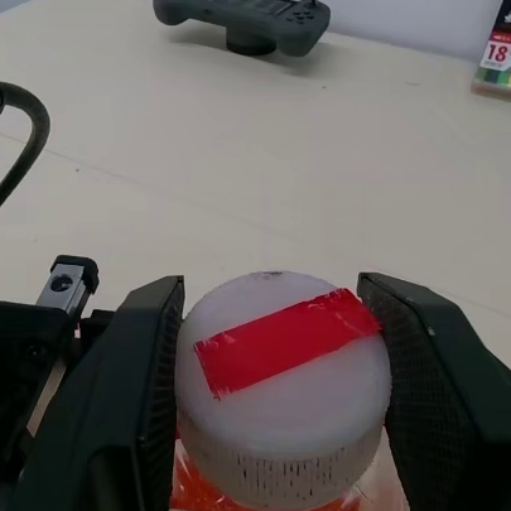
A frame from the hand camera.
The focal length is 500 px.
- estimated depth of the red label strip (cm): 8.3
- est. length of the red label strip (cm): 3.0
